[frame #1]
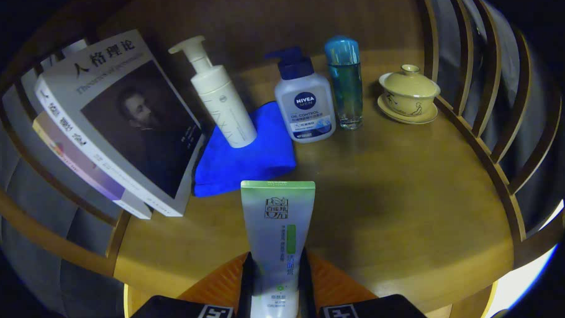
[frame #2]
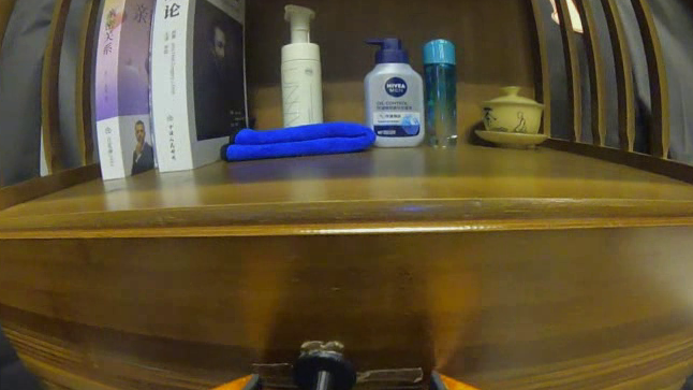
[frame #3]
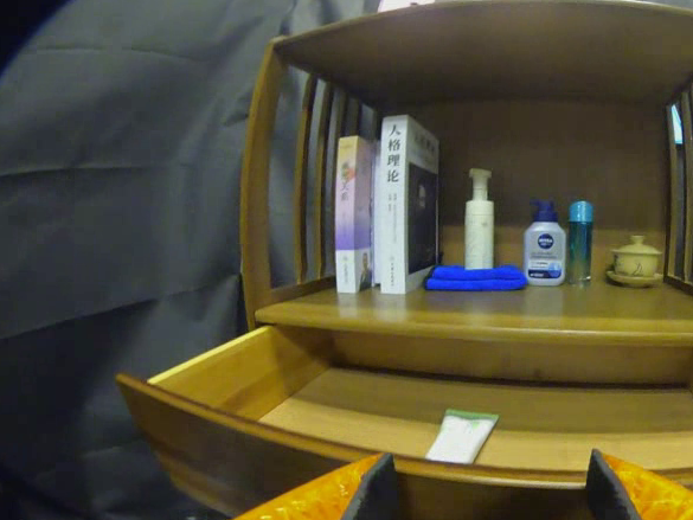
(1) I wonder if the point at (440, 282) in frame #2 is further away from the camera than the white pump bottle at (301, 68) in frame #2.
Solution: no
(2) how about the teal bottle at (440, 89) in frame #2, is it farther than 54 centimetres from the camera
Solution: no
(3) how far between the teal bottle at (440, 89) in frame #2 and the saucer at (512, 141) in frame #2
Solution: Approximately 11.4 centimetres.
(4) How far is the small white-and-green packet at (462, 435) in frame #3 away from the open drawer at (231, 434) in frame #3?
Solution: ~22.1 centimetres
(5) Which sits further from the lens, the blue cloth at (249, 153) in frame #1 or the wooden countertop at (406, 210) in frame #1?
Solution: Looks like the blue cloth.
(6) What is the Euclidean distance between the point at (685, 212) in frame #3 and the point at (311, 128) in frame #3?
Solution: Close to 57.7 centimetres.
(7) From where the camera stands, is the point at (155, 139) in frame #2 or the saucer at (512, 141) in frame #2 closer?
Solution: The point at (155, 139) in frame #2 is in front.
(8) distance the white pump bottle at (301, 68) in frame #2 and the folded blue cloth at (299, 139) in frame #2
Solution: Roughly 12.8 centimetres.
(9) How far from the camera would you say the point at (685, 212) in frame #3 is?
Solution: It's about 39.8 centimetres away.
